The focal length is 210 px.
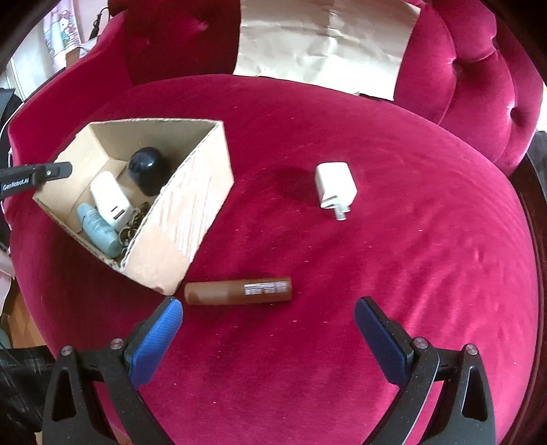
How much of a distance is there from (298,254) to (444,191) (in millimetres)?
199

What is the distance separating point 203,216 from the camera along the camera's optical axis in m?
0.153

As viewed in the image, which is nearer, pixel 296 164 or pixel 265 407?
pixel 265 407

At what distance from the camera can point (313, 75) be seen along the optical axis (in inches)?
12.13

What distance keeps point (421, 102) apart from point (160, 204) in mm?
444

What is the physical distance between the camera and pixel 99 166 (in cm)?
20.9

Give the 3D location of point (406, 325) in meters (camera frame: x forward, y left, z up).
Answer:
(0.126, -0.106, -0.079)

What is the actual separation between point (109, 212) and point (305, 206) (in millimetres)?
172

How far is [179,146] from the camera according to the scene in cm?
16.5

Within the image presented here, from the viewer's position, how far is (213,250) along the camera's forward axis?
159 millimetres

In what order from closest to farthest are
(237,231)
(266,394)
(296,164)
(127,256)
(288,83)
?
(127,256) < (266,394) < (237,231) < (296,164) < (288,83)

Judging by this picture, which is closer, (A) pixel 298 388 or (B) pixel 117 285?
(A) pixel 298 388

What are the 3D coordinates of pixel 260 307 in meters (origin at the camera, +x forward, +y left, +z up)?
(0.137, 0.009, -0.059)

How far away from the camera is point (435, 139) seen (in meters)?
0.242

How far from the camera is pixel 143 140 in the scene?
0.172 meters

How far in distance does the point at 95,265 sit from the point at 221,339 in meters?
0.147

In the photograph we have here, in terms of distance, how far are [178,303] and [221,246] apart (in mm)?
68

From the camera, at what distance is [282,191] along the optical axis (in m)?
0.186

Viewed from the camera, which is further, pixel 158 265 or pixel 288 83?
pixel 288 83

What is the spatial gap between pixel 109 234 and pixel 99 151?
0.156 m

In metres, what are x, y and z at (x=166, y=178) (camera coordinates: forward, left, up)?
(0.183, 0.103, 0.044)

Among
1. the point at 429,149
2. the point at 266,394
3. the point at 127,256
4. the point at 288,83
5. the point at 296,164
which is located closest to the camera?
the point at 127,256

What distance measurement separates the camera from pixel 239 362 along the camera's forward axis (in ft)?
0.386
